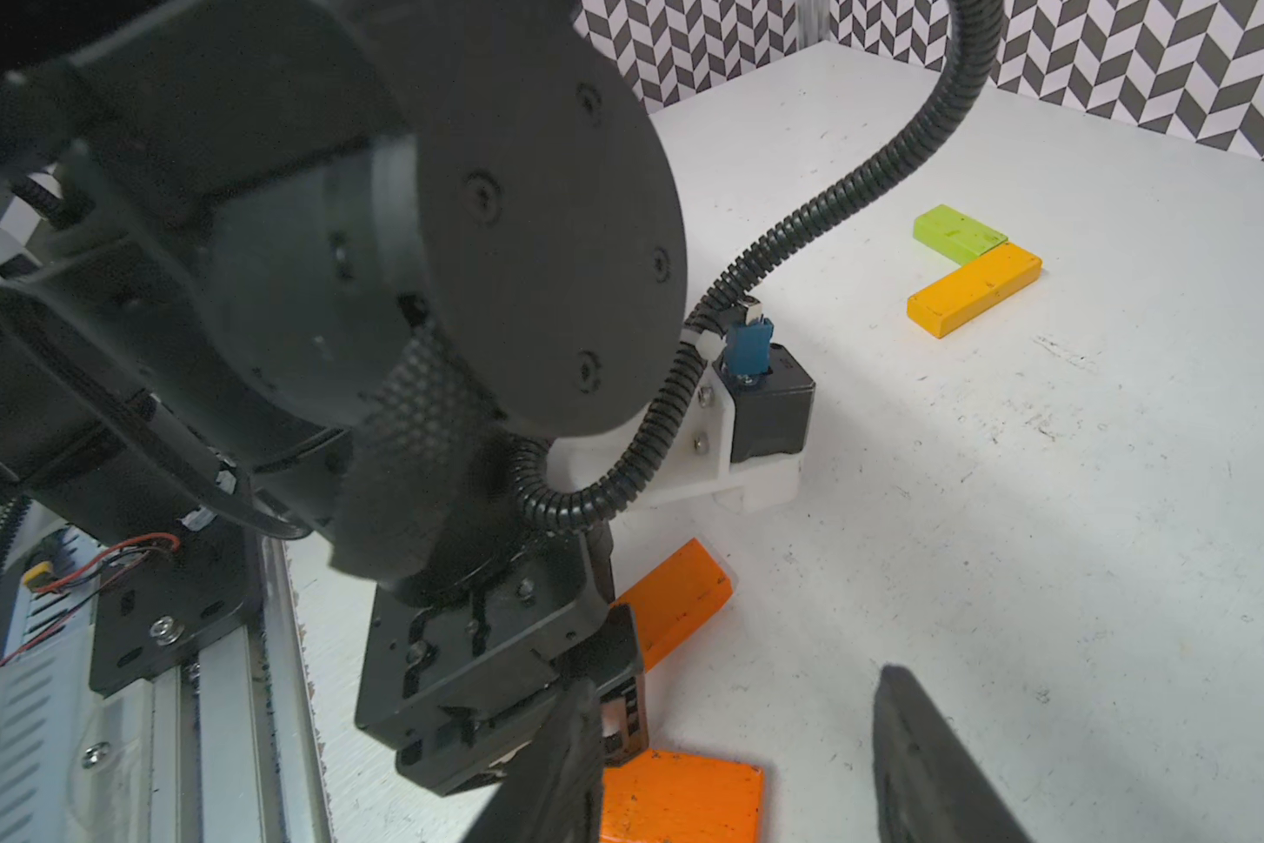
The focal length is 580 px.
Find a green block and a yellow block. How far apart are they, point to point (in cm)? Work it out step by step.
Green block: at (946, 231), depth ~ 41.8 cm
Yellow block: at (1003, 271), depth ~ 38.1 cm
Gap across the image ~ 3.8 cm
Depth gap = 41.8 - 38.1 = 3.7 cm
Straight-line distance = sqrt(gap across the image**2 + depth gap**2) = sqrt(3.8**2 + 3.7**2) = 5.3 cm
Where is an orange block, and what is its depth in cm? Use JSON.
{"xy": [685, 590], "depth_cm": 25.4}
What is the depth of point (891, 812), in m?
0.08
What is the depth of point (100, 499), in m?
0.29
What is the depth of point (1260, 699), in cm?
21.5
